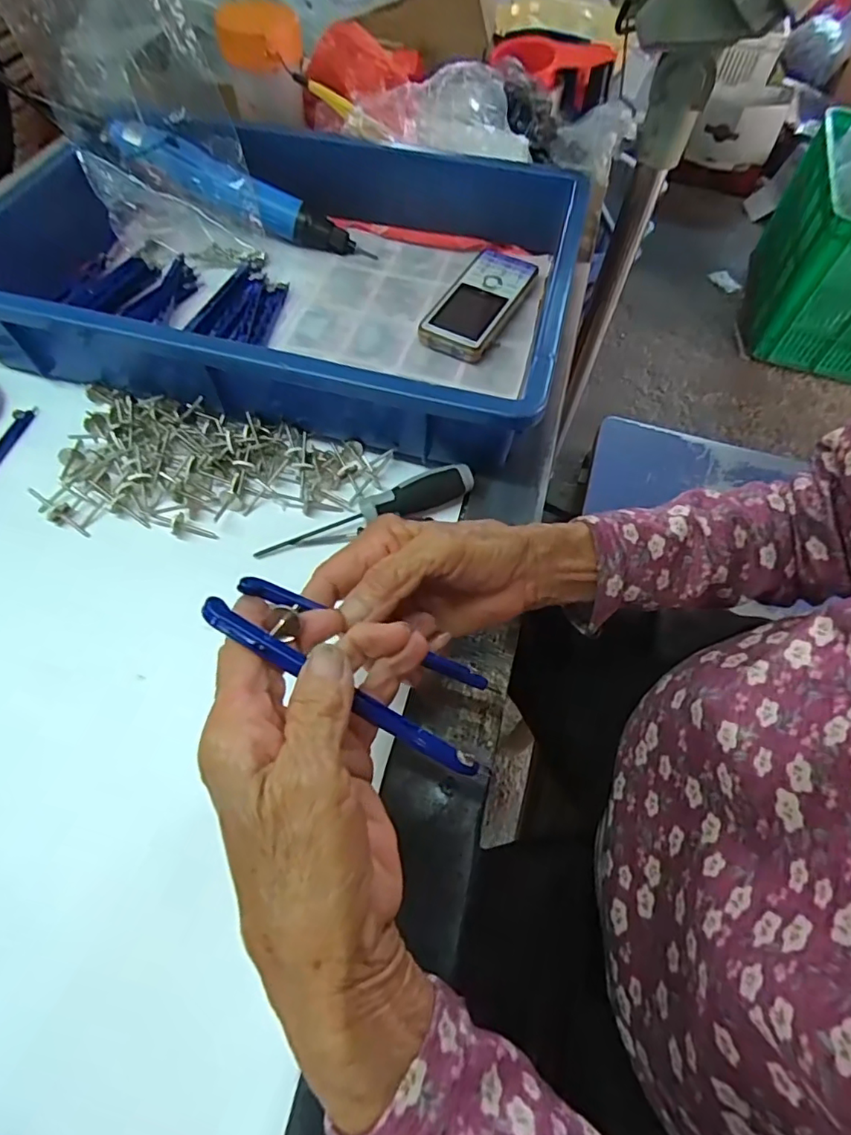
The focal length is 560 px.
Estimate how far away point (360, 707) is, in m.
0.207
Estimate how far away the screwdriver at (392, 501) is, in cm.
36.2
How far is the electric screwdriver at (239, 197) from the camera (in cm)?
49.1
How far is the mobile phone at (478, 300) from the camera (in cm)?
46.6
